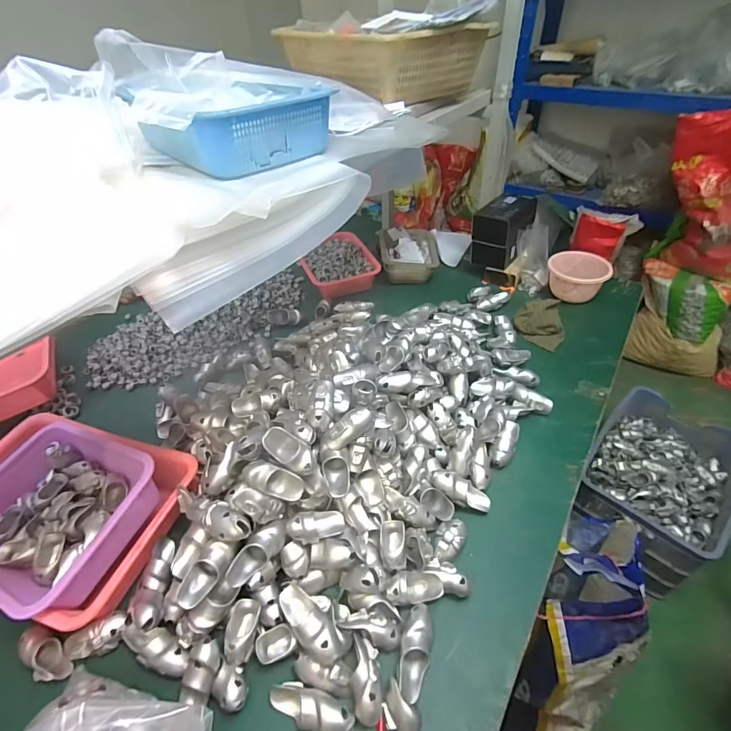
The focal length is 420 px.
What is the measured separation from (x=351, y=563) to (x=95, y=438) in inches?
17.89

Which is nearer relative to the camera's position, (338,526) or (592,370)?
(338,526)

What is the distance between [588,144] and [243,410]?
2.13 metres

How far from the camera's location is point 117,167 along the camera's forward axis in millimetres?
456

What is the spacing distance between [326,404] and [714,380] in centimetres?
197.5

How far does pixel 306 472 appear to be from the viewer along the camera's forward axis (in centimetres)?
57.6

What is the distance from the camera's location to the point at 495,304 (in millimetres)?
1047

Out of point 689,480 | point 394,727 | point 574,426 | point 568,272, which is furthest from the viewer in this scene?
point 689,480

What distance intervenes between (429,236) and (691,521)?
1085 millimetres

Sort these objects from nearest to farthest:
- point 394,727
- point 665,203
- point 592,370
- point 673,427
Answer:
point 394,727
point 592,370
point 673,427
point 665,203

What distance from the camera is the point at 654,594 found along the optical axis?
3.919 feet

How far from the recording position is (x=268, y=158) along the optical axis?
0.48m

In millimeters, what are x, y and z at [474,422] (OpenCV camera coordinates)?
(198, 102, 766)

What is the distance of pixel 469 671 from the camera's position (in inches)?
20.72

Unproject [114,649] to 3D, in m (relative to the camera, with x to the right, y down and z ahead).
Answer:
(-0.330, 0.370, 0.563)

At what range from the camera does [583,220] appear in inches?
69.36

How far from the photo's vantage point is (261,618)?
0.56 meters

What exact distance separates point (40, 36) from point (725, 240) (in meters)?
2.61

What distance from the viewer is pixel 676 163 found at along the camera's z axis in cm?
150.5

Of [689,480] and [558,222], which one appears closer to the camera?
[689,480]

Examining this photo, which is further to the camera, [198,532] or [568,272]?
[568,272]

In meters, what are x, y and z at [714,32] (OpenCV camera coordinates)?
(1.271, -1.216, 1.476)

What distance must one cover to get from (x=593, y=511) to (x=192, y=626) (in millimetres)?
1084
